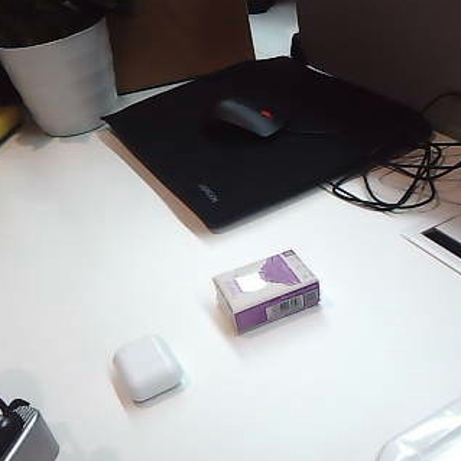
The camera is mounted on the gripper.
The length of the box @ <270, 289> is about 8.0 centimeters.
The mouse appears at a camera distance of 76.1 centimeters.
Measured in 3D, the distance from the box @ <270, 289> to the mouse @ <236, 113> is 30.8 centimeters.
